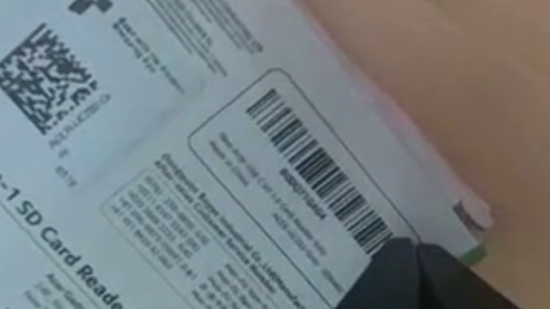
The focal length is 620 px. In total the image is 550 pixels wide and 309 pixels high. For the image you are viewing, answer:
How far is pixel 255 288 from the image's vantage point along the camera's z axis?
0.10 metres

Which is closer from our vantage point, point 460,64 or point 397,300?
point 397,300

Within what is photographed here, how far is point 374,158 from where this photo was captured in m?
0.10

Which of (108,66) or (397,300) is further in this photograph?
(108,66)

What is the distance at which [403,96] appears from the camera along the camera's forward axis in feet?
0.36

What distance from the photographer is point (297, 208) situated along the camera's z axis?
4.01 inches

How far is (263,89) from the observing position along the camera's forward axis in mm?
102

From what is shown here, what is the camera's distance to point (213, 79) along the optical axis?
4.03 inches

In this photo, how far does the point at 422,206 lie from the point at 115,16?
5.9 centimetres

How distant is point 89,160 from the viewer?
10.6 centimetres

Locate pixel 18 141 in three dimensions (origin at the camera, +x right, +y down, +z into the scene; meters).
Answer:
(-0.041, -0.002, 0.108)

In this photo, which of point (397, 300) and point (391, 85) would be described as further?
point (391, 85)

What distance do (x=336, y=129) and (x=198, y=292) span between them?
35 millimetres

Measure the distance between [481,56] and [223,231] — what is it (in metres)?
0.05

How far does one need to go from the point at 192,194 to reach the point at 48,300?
3.1 cm

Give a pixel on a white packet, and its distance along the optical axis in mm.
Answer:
(100, 177), 106 mm

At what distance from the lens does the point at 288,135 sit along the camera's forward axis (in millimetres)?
102

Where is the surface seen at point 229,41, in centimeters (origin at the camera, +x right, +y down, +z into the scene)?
(-0.7, -1.8, 10.2)
